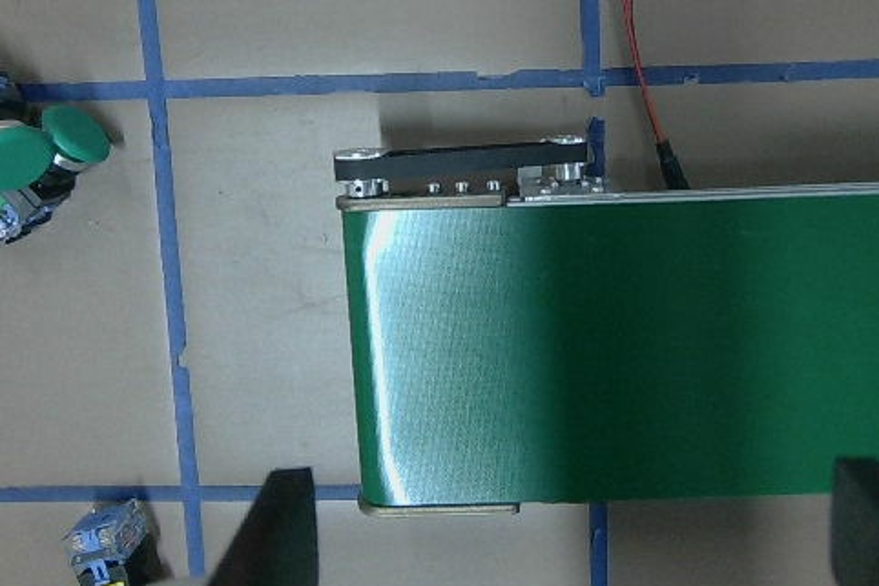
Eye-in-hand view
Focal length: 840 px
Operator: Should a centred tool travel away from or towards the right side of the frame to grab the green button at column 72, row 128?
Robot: away from
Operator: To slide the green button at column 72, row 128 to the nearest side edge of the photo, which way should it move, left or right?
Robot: left
